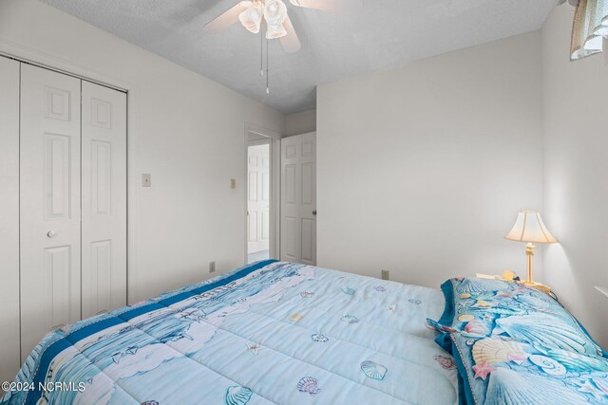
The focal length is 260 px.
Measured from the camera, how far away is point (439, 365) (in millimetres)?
880

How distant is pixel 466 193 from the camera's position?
226 cm

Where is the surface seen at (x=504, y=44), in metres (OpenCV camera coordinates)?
(1.62, -1.28, 2.11)

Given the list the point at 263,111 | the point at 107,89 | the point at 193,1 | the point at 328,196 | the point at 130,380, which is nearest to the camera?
the point at 130,380

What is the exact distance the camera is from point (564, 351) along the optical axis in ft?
2.48

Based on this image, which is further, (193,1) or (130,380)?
(193,1)

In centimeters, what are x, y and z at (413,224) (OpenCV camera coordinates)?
(104, 21, 248)

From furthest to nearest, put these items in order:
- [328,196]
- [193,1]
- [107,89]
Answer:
1. [328,196]
2. [107,89]
3. [193,1]

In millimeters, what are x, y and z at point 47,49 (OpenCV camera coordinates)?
(-1687, -1004, 1720)

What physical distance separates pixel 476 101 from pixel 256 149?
13.4 feet

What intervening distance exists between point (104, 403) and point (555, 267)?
2.47 meters

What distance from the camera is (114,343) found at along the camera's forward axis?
969 millimetres

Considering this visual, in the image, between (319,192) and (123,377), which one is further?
(319,192)

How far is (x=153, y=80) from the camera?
2328 mm

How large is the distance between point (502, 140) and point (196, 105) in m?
2.82

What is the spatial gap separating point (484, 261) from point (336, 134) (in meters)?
1.84

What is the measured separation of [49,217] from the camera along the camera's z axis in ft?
5.77

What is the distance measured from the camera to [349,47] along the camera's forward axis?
2.25 metres

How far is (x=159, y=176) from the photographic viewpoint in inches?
93.9

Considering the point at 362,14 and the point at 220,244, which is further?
the point at 220,244

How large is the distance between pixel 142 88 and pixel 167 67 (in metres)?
0.35

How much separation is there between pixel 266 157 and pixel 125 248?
3.76 metres

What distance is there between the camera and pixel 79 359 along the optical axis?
88 cm
